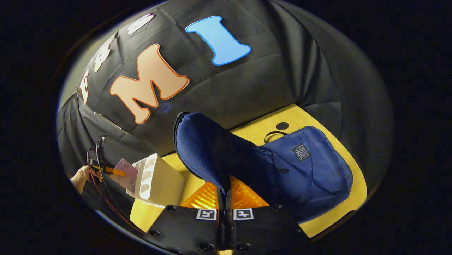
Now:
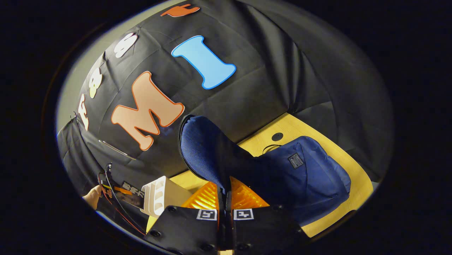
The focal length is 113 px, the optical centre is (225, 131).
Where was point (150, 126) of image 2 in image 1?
[149, 98]
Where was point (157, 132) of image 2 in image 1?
[155, 105]
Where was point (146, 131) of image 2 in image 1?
[143, 103]
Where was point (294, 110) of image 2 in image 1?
[303, 103]
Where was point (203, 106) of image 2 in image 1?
[210, 82]
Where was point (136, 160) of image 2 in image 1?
[130, 135]
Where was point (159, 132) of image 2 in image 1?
[158, 104]
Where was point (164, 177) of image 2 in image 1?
[155, 155]
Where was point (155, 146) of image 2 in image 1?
[151, 119]
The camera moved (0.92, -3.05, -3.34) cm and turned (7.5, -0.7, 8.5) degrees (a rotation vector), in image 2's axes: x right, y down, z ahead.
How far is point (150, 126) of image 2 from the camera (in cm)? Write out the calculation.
In image 1: (149, 98)
Lens distortion: too large to triangulate
Depth ≈ 45.7 cm
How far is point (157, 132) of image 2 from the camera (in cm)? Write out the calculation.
In image 1: (155, 105)
Lens distortion: too large to triangulate
Depth ≈ 47.9 cm
